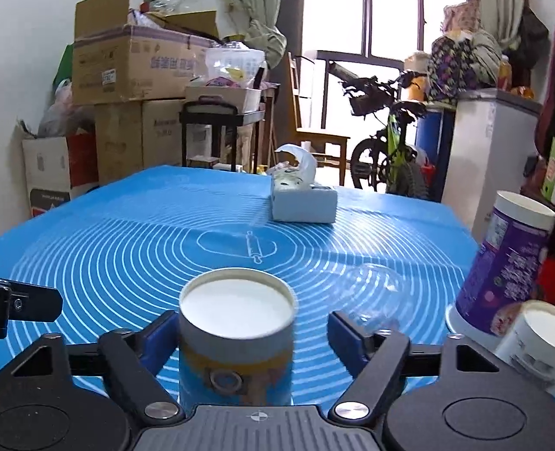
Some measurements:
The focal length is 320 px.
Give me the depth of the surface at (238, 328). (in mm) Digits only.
119

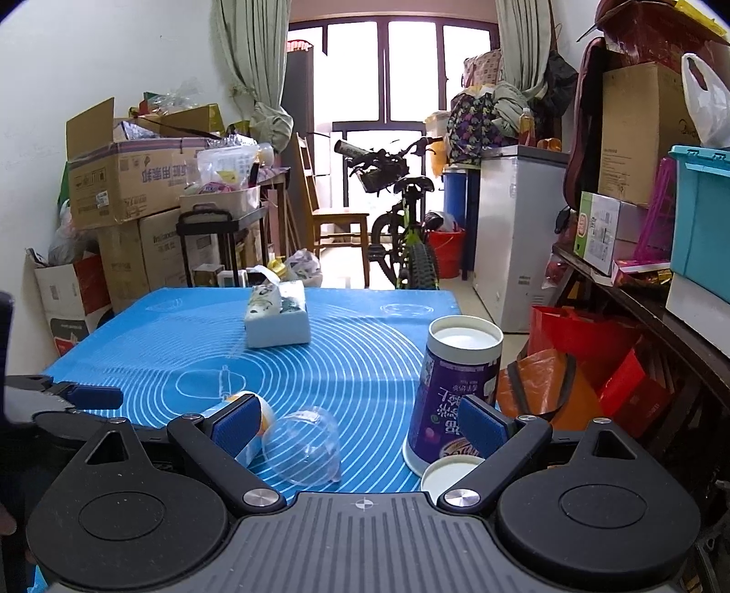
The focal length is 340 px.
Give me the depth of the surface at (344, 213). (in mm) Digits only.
1922

